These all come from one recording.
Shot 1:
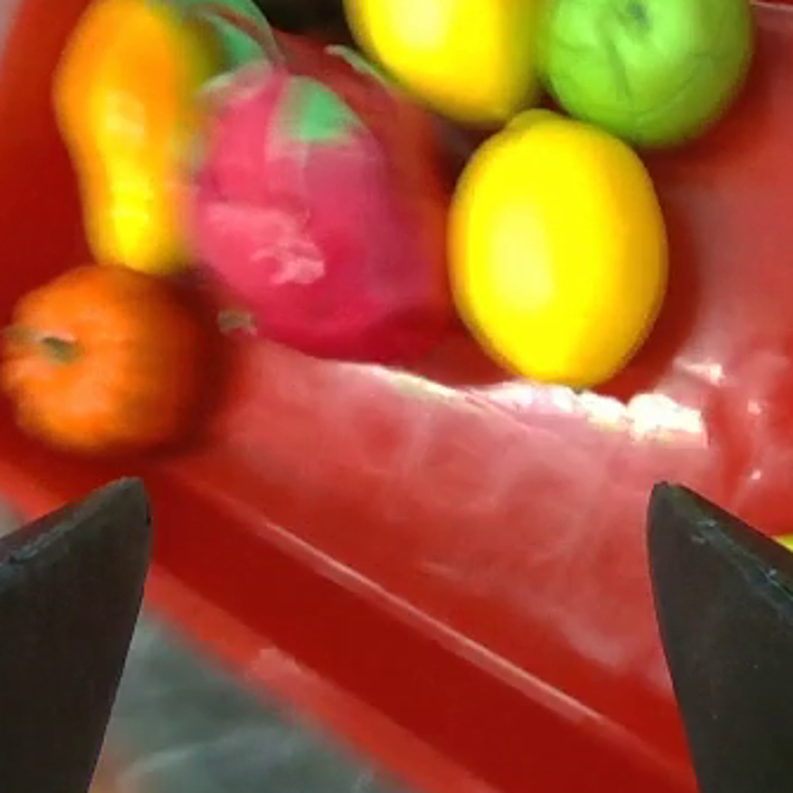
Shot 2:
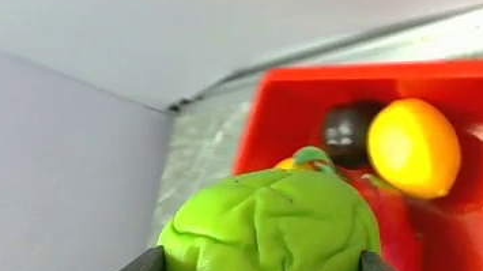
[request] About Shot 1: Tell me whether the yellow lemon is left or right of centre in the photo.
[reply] right
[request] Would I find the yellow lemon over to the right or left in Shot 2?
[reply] right
